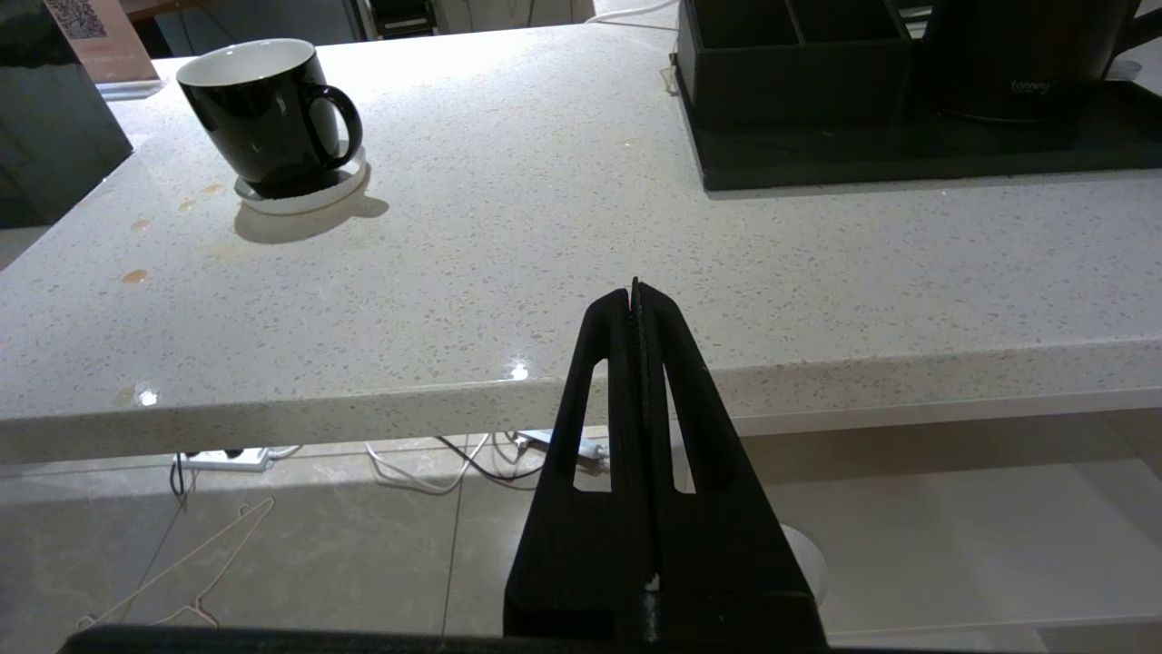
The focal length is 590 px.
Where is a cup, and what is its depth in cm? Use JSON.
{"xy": [256, 87], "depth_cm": 37.0}
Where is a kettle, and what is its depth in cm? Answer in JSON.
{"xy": [1019, 55], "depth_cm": 43.0}
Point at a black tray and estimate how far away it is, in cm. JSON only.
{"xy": [804, 162], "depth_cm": 41.8}
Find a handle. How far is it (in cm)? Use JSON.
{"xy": [320, 92], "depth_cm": 40.7}
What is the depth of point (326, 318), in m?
0.324
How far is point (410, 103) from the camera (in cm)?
50.8
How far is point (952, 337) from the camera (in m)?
0.299
